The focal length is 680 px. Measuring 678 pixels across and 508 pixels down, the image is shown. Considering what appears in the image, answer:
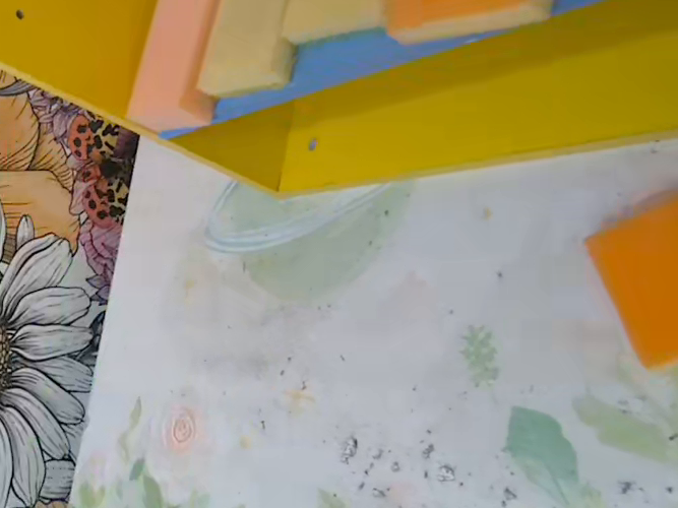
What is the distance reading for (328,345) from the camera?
0.540 metres

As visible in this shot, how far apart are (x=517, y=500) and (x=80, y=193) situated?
1.908 ft

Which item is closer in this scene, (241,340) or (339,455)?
(339,455)

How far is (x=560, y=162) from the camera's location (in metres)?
0.472

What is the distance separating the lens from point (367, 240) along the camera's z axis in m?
0.546

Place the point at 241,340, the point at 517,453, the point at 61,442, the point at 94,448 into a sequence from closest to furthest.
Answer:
the point at 517,453, the point at 241,340, the point at 94,448, the point at 61,442

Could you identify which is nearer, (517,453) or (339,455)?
(517,453)

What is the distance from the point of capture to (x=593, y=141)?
0.454 meters

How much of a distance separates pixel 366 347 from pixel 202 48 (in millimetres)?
225

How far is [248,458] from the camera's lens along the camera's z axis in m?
0.559

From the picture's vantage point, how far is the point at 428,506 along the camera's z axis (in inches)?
18.05

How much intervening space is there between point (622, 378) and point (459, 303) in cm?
9.6

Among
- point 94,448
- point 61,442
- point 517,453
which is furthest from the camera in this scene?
point 61,442

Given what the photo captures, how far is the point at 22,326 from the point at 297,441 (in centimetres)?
38.5

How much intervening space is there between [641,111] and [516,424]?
0.168 m

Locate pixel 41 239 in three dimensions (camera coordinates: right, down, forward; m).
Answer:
(-0.347, -0.014, 0.760)

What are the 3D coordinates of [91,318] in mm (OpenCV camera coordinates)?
(-297, 78, 805)

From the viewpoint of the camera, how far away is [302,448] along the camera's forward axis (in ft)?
1.731

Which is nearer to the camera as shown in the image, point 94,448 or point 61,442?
point 94,448

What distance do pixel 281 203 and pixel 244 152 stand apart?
0.060m

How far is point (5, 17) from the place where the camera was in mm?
425

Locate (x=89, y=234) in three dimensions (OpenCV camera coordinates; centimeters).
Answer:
(-30.3, -2.1, 81.3)

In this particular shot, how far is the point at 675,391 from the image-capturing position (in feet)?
1.324
